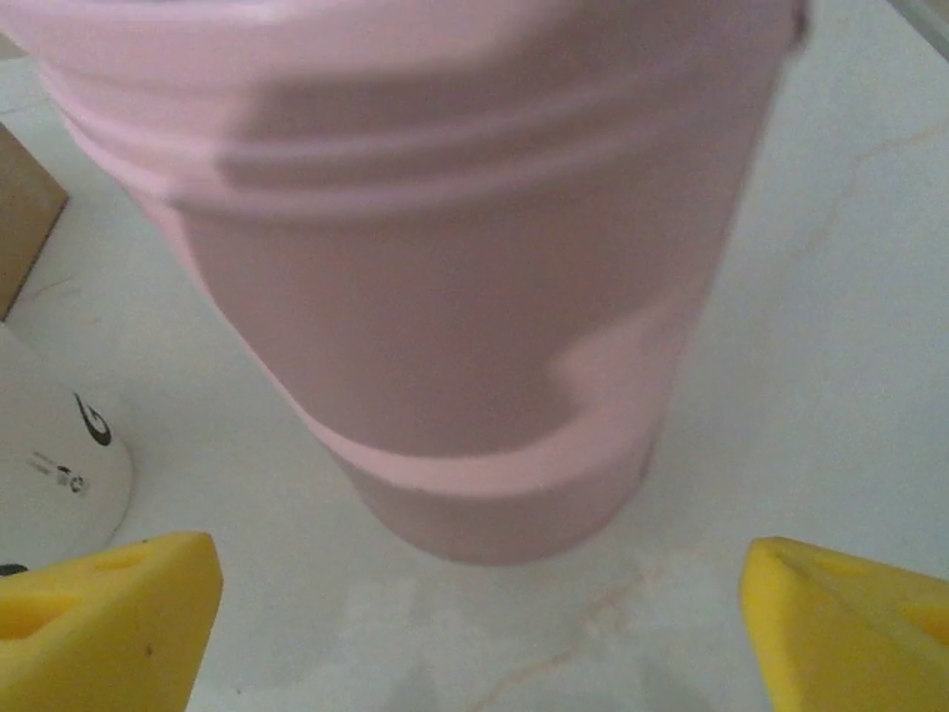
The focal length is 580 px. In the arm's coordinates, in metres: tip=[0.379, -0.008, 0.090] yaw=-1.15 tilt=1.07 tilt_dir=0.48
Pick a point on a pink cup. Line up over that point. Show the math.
Pink cup: pixel (475, 297)
Spot straight below the gripper: (510, 640)
Error right in the picture: about 0.004 m
Error up in the picture: about 0.019 m
Picture right, in the arm's axes = (cos(yaw), sin(yaw)) = (cos(-1.15), sin(-1.15)) = (0.408, -0.913)
Picture up, in the arm's axes = (-sin(yaw), cos(yaw)) = (0.913, 0.408)
Move = error right * picture right + error up * picture up = 0.004 * (0.408, -0.913) + 0.019 * (0.913, 0.408) = (0.019, 0.004) m
Goal = tip + move = (0.379, -0.008) + (0.019, 0.004) = (0.398, -0.004) m
Distance to move = sqrt(0.019^2 + 0.004^2) = 0.019 m
Lined up before the move (within 0.02 m)? 0.019 < 0.02, so yes
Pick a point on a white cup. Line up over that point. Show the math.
White cup: pixel (60, 467)
Spot straight below the gripper: (510, 640)
Error right in the picture: about -0.123 m
Error up in the picture: about 0.041 m
Picture right, in the arm's axes = (cos(yaw), sin(yaw)) = (cos(-1.15), sin(-1.15)) = (0.408, -0.913)
Picture up, in the arm's axes = (-sin(yaw), cos(yaw)) = (0.913, 0.408)
Move = error right * picture right + error up * picture up = -0.123 * (0.408, -0.913) + 0.041 * (0.913, 0.408) = (-0.013, 0.129) m
Goal = tip + move = (0.379, -0.008) + (-0.013, 0.129) = (0.366, 0.121) m
Distance to move = sqrt((-0.013)^2 + 0.129^2) = 0.130 m
Lined up before the move (within 0.02 m)? 0.130 >= 0.02, so no
